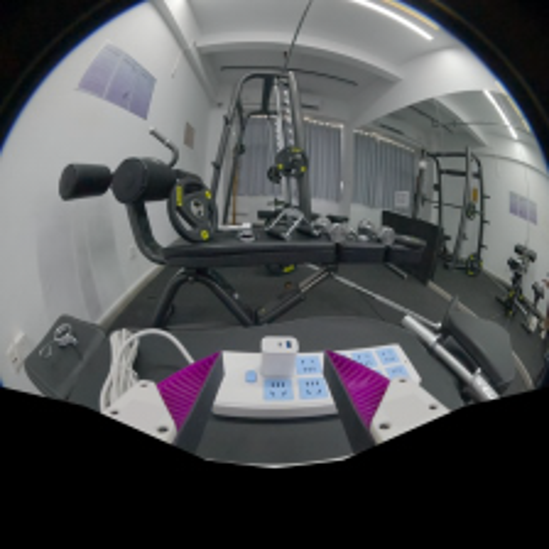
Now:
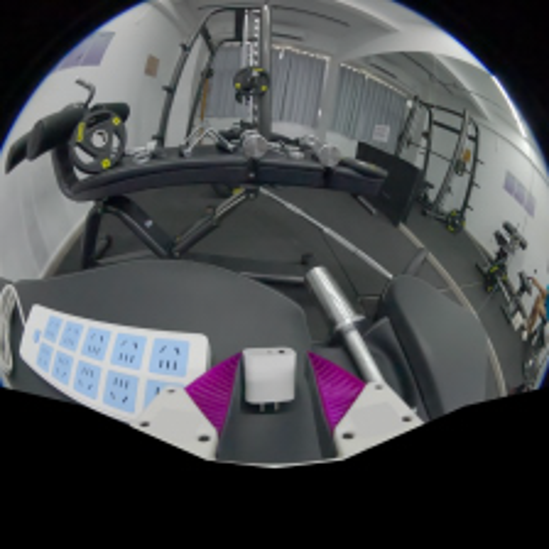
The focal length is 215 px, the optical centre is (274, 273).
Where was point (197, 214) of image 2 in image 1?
[255, 290]
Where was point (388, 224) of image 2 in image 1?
[418, 284]
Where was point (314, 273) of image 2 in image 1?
[408, 319]
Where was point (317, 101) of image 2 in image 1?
[338, 173]
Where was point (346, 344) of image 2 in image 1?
[436, 353]
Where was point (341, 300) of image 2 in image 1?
[428, 330]
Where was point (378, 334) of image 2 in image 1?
[449, 345]
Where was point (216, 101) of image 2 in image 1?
[248, 179]
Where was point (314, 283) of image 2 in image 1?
[410, 324]
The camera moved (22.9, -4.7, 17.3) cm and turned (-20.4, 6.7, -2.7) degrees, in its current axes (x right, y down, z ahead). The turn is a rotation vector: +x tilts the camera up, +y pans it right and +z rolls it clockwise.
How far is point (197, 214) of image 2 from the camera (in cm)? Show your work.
In image 1: (255, 290)
Lens distortion: too large to triangulate
Estimated depth ≈ 149.7 cm
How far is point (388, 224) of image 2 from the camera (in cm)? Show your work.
In image 1: (418, 284)
Lens distortion: too large to triangulate
Estimated depth ≈ 195.2 cm
